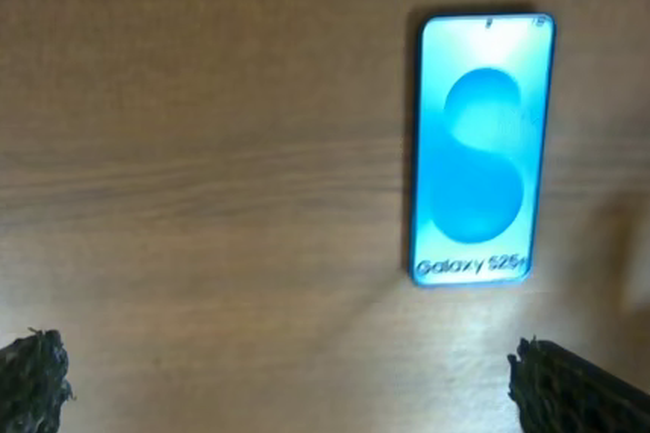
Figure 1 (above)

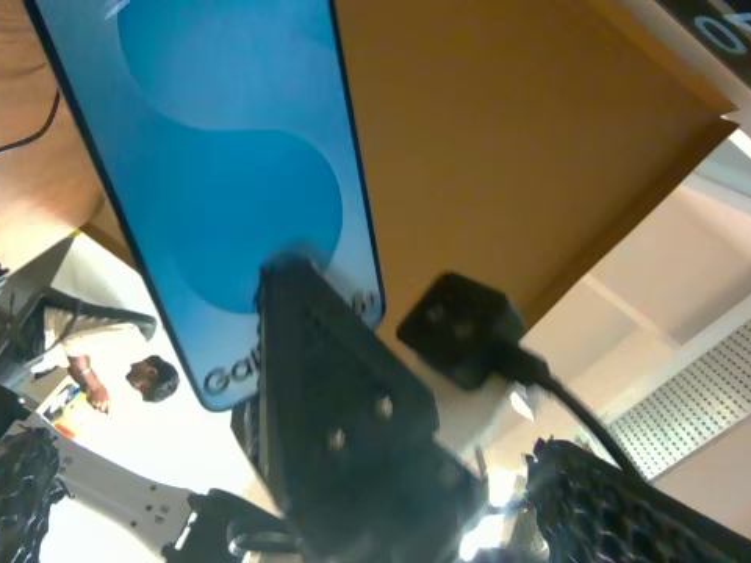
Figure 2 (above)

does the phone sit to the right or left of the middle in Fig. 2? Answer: left
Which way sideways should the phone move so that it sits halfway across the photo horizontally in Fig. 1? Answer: left
